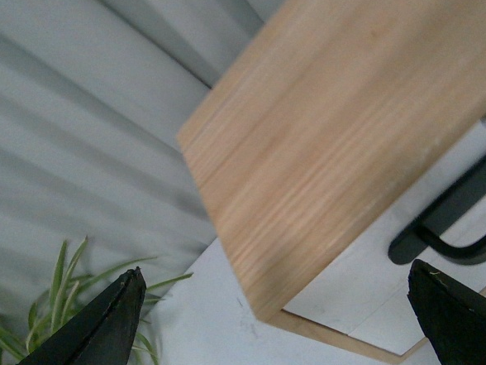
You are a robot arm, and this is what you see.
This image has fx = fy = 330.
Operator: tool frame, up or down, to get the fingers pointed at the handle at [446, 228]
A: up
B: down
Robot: B
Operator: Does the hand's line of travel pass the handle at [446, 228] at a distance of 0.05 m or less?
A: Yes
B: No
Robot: B
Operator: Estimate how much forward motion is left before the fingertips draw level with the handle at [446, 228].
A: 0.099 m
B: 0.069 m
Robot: B
